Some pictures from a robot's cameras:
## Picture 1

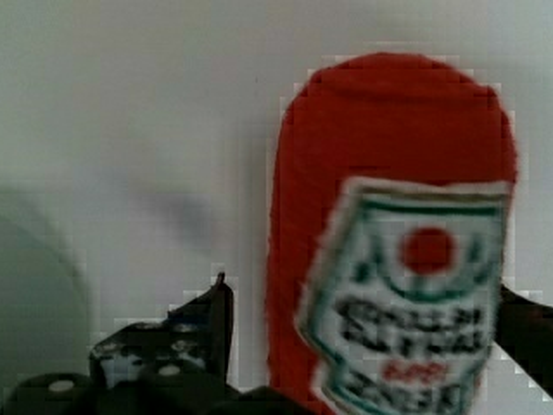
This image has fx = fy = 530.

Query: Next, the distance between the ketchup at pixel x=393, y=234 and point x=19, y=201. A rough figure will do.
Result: Looks like 5 inches.
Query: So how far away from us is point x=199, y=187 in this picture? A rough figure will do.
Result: It's 8 inches away.
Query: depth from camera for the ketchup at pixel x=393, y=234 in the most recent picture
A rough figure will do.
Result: I'd say 5 inches.
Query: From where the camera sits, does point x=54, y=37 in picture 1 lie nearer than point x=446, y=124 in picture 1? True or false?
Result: False.
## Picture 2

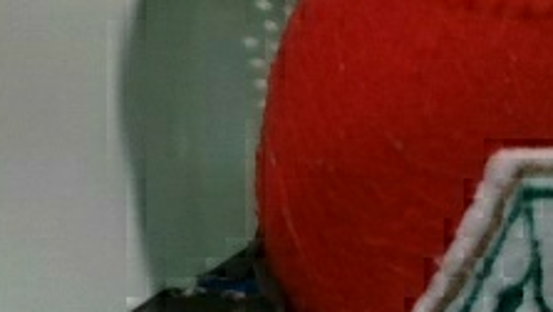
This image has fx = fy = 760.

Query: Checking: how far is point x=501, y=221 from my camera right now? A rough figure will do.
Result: About 5 inches from the camera.
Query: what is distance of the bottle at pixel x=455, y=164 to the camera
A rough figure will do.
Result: About 5 inches.
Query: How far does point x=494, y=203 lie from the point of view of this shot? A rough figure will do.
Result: I'd say 5 inches.
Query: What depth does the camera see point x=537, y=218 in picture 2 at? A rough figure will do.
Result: I'd say 5 inches.
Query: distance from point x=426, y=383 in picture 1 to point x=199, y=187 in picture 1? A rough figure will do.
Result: Roughly 4 inches.
